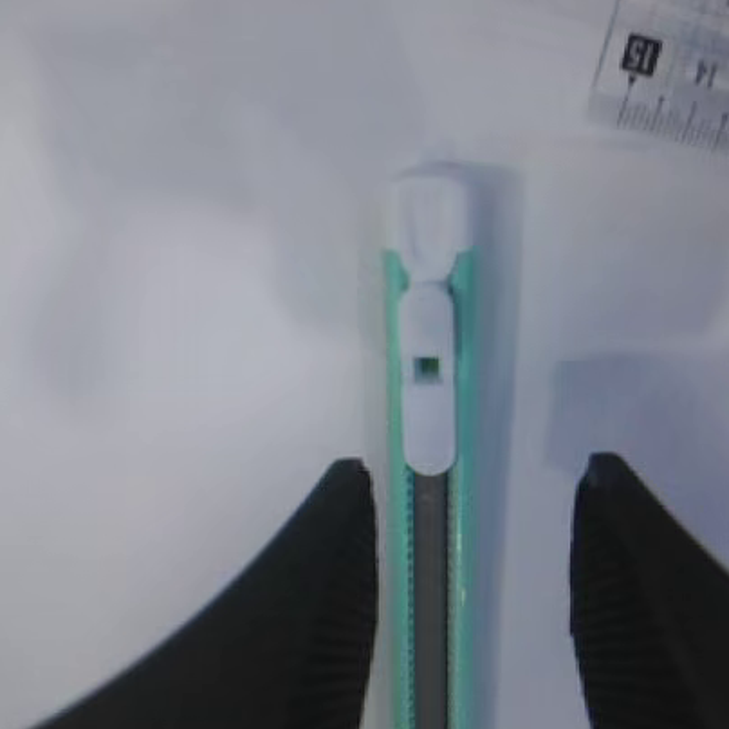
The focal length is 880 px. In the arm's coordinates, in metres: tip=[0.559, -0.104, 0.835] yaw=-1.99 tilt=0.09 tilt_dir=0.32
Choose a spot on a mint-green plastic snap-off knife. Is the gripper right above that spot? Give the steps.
Mint-green plastic snap-off knife: at (430, 267)
Spot straight below the gripper: (475, 382)
Offset right in the picture ~ -0.008 m
Offset up in the picture ~ 0.020 m
Picture right, in the arm's axes = (cos(yaw), sin(yaw)) = (cos(-1.99), sin(-1.99)) = (-0.407, -0.913)
Picture up, in the arm's axes = (-sin(yaw), cos(yaw)) = (0.913, -0.407)
Move = offset right * picture right + offset up * picture up = -0.008 * (-0.407, -0.913) + 0.020 * (0.913, -0.407) = (0.022, -0.001) m
Target = tip + move = (0.559, -0.104) + (0.022, -0.001) = (0.581, -0.105) m
Distance to move = sqrt(0.022**2 + (-0.001)**2) = 0.022 m
Lined up (within 0.02 m)? 0.022 >= 0.02, so no
